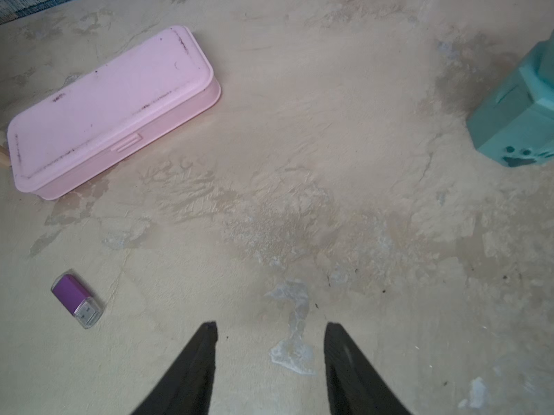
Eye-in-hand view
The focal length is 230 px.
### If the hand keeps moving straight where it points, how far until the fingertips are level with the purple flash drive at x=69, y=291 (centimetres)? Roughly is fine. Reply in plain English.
The along-axis distance from the fingertips to the purple flash drive at x=69, y=291 works out to 8 centimeters.

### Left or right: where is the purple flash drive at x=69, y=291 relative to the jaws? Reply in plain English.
In this image, the purple flash drive at x=69, y=291 sits on the gripper's left.

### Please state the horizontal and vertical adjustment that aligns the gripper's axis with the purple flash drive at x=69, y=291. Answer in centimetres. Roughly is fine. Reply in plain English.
To center the purple flash drive at x=69, y=291 on the tool axis, the gripper moves 17 centimeters left and 6 centimeters down.

